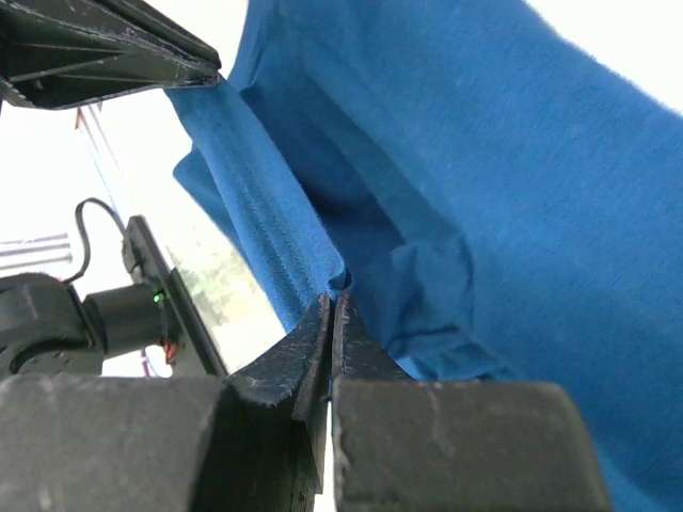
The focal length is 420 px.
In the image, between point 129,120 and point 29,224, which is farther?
point 29,224

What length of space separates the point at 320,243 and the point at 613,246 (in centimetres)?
9.8

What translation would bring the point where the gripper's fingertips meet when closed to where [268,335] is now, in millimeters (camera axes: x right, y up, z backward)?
(-54, -40, -154)

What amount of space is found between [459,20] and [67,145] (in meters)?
0.574

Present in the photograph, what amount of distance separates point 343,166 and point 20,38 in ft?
0.469

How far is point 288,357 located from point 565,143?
11.5 cm

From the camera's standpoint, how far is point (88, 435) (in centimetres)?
3.1

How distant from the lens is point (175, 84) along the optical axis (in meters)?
0.196

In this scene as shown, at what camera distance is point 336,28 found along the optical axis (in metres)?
0.195

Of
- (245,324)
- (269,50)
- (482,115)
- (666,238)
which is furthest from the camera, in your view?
(245,324)

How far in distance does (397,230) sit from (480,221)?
0.047 m

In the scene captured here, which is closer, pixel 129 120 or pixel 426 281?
pixel 426 281

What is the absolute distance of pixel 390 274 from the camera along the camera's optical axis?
18.7 centimetres

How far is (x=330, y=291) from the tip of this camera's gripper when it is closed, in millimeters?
6

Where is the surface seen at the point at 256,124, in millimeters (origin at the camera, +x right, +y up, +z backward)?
(-42, 58, -187)

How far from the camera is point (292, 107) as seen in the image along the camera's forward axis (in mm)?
233

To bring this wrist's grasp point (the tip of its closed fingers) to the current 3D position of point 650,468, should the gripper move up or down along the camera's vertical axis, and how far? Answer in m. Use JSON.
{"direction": "down", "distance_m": 0.052}

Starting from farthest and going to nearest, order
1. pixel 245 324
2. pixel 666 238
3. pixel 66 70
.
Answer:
pixel 245 324
pixel 66 70
pixel 666 238

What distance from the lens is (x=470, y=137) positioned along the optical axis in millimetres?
160

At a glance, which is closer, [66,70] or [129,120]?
[66,70]

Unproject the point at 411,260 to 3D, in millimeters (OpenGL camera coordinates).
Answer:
(28, -3, -188)

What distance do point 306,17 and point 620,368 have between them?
0.666ft

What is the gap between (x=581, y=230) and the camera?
140 mm

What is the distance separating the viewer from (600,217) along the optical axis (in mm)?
136

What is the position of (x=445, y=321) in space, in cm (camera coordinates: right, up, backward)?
(4.1, -2.9, -17.9)

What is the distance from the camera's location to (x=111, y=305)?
1.200 feet

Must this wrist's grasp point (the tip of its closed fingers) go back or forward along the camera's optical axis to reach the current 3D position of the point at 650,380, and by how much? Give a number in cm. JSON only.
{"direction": "back", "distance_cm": 1.8}
